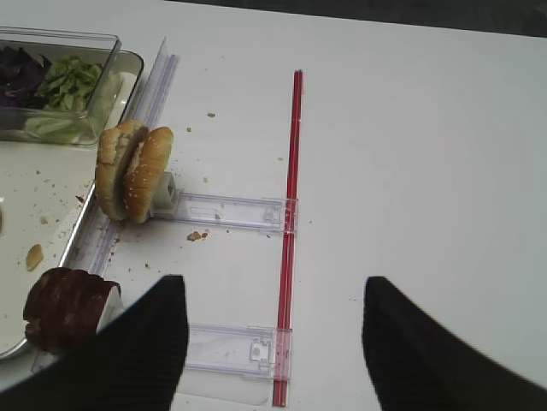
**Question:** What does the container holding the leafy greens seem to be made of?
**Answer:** It seems to be made of clear plastic.

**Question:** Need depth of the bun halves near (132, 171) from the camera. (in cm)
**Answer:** ~33.8 cm

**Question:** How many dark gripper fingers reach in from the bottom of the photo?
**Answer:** There are two dark gripper fingers.

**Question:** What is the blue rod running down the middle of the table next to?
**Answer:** The rod is red, not blue; it's next to clear strips.

